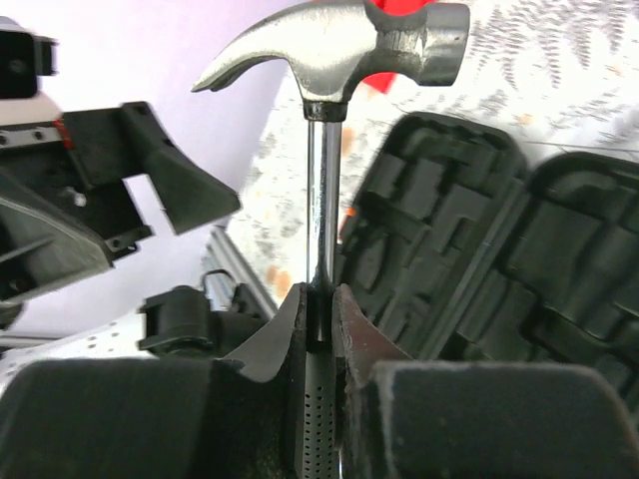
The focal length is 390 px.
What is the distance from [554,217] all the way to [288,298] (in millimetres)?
203

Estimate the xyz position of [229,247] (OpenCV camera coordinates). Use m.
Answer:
(-0.167, 0.007, 0.696)

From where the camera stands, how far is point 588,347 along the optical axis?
0.215m

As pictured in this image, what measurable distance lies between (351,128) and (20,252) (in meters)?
0.366

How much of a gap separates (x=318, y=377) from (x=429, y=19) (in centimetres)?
11.1

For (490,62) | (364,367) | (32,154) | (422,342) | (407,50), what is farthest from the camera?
(490,62)

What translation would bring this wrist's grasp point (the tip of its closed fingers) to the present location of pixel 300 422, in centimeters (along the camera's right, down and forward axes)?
(-0.6, 3.0, -4.4)

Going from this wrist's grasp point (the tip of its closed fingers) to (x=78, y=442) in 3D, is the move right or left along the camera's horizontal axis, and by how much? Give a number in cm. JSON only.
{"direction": "left", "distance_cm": 1.8}

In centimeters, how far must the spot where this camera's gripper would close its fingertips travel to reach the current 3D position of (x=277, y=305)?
38.9

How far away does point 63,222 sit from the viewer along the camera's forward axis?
7.01 inches

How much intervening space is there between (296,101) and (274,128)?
0.221ft

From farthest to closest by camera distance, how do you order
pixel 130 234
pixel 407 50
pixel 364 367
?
pixel 130 234 → pixel 407 50 → pixel 364 367

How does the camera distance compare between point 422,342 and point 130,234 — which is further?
point 422,342

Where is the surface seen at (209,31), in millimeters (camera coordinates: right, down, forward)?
(-185, -345, 629)

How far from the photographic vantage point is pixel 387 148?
36.8 cm

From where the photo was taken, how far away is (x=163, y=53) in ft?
2.010

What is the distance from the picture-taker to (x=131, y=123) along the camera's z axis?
0.268 meters

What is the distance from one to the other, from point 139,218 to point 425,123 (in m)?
0.248

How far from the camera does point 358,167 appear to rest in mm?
446

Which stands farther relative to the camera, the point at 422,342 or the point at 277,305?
the point at 277,305

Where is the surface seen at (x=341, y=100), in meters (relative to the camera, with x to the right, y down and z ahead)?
(0.005, -0.040, 0.107)

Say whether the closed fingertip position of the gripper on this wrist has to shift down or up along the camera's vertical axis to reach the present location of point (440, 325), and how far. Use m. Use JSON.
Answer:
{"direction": "down", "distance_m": 0.041}

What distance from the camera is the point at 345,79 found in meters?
0.104

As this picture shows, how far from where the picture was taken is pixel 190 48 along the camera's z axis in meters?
0.627

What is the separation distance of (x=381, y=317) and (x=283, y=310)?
0.247 meters

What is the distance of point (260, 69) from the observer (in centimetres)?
69.0

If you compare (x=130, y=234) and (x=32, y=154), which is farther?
(x=130, y=234)
